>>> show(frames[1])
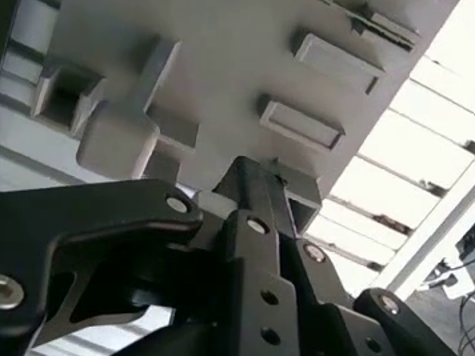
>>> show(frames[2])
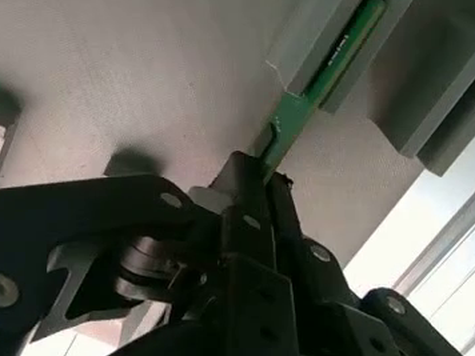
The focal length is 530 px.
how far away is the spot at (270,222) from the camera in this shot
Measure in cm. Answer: 14.0 cm
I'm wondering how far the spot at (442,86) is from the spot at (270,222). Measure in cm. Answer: 5.7 cm
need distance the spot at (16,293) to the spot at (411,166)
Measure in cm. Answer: 13.2 cm
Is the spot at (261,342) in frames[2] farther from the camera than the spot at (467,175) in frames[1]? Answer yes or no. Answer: no
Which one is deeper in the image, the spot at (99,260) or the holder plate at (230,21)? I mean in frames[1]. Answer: the holder plate at (230,21)
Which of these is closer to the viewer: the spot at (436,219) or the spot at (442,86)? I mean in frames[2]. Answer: the spot at (442,86)
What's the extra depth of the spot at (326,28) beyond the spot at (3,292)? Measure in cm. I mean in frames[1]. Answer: 26.4 cm
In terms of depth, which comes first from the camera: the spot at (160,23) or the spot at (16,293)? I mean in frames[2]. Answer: the spot at (16,293)
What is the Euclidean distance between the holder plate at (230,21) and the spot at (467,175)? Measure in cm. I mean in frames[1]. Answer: 20.5 cm
